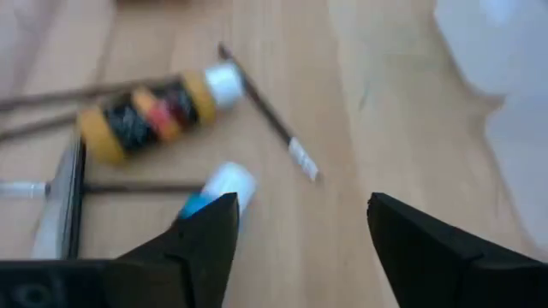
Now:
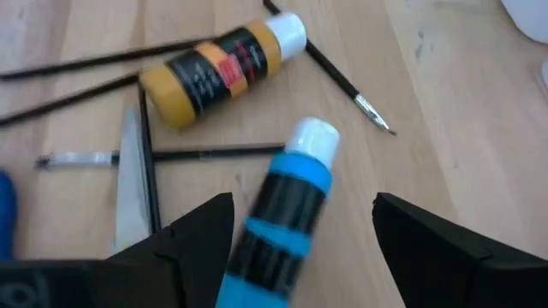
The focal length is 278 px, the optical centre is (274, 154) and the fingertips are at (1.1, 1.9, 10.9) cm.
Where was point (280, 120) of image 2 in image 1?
[213, 161]
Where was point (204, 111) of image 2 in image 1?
[135, 152]
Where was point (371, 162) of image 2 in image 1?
[295, 205]
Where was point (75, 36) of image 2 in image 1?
[41, 74]
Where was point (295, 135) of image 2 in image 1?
[213, 179]
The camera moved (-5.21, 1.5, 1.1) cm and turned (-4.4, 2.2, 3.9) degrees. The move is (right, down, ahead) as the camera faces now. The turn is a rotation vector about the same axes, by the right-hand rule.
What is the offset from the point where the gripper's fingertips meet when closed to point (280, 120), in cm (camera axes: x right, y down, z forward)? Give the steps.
Match in image 1: (213, 161)
Lens distortion: small
Without the rotation = (213, 161) rotated by (4.4, -2.2, -3.9) degrees = (202, 144)
Parallax in x = 202 - 280 = -78 px
Pixels from centre = 202 - 274 = -72 px
Depth = (focal length * move right - pixels from centre * move ahead) / parallax = (278 * (-5.21) - (-72) * 1.1) / (-78) = (-1448.38 - (-79.2)) / (-78) = -1369.18 / (-78) = 17.6 cm
Right of the camera = (x - centre x) * depth / focal length = (280 - 274) * 17.6 / 278 = 0.4 cm
Down from the camera = (y - centre y) * depth / focal length = (120 - 154) * 17.6 / 278 = -2.2 cm
Offset = (right, down, depth) - fingertips = (0.4, -2.2, 17.6) - (1.1, 1.9, 10.9) = (-0.7, -4.1, 6.7) cm
Would the fingertips close on that exact spot? no
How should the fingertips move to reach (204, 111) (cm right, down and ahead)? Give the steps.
Match in image 1: (135, 152)
Lens distortion: small
Without the rotation = (135, 152) rotated by (4.4, -2.2, -3.9) degrees = (121, 140)
Parallax in x = 121 - 204 = -83 px
Pixels from centre = 121 - 274 = -153 px
Depth = (focal length * move right - pixels from centre * move ahead) / parallax = (278 * (-5.21) - (-153) * 1.1) / (-83) = (-1448.38 - (-168.3)) / (-83) = -1280.08 / (-83) = 15.4 cm
Right of the camera = (x - centre x) * depth / focal length = (204 - 274) * 15.4 / 278 = -3.9 cm
Down from the camera = (y - centre y) * depth / focal length = (111 - 154) * 15.4 / 278 = -2.4 cm
Offset = (right, down, depth) - fingertips = (-3.9, -2.4, 15.4) - (1.1, 1.9, 10.9) = (-5.0, -4.3, 4.5) cm
Would the fingertips close on that exact spot? no
